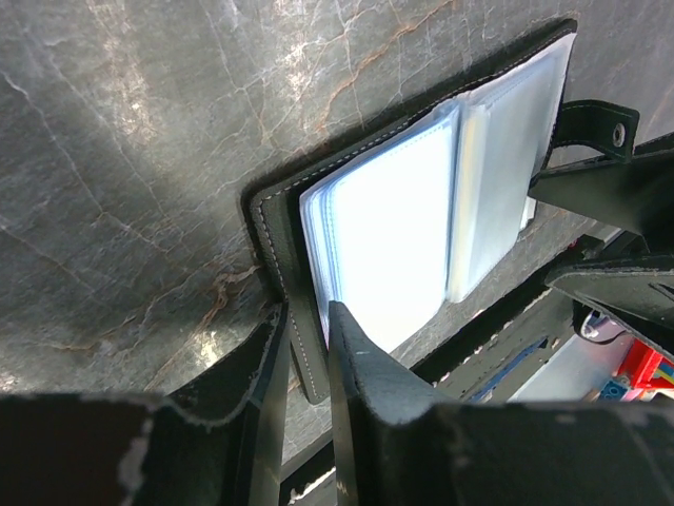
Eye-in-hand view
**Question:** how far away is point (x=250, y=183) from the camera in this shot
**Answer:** 12.0 cm

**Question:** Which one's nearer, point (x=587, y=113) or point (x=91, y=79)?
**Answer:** Point (x=91, y=79)

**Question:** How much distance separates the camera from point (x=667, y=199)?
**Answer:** 21.5 cm

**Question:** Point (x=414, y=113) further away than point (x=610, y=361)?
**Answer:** No

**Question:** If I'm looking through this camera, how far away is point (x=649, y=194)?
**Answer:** 21.3 cm

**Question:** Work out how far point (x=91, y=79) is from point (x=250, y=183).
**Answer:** 4.5 cm

